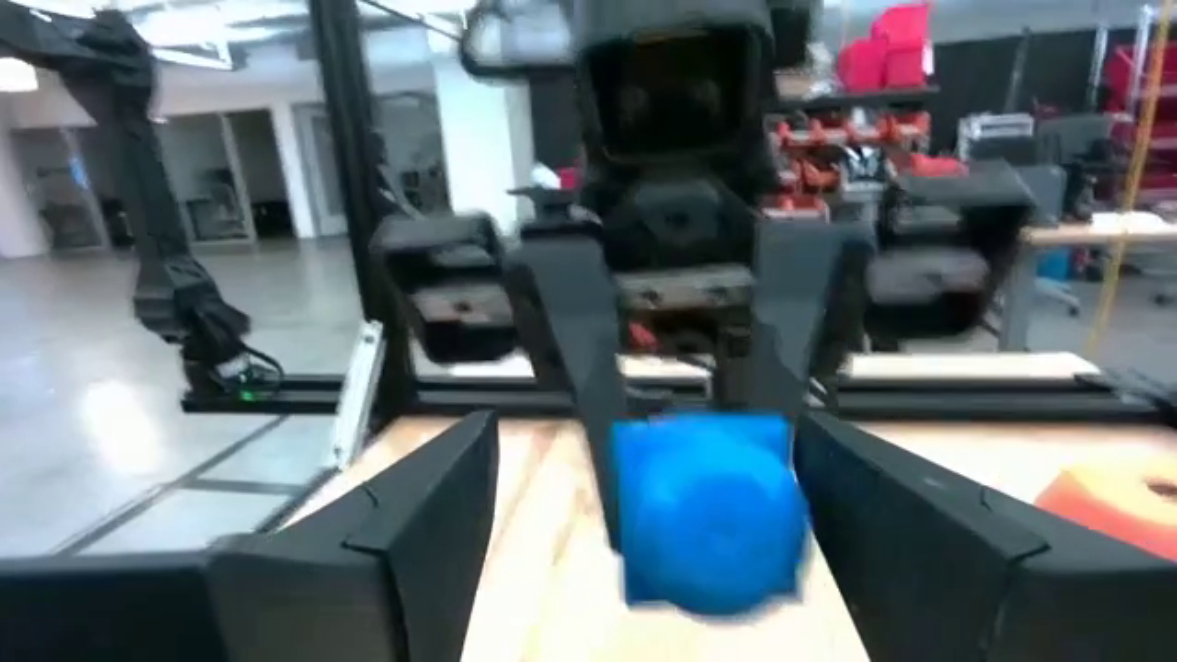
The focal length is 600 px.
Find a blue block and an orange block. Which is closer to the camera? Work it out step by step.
Blue block: pixel (712, 513), depth ≈ 8.5 cm
Orange block: pixel (1117, 499), depth ≈ 29.2 cm
Compare the depths: 8.5 < 29.2
Closer to the camera: blue block
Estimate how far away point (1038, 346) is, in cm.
284.9
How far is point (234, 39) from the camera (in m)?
4.456
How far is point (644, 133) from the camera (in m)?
0.170
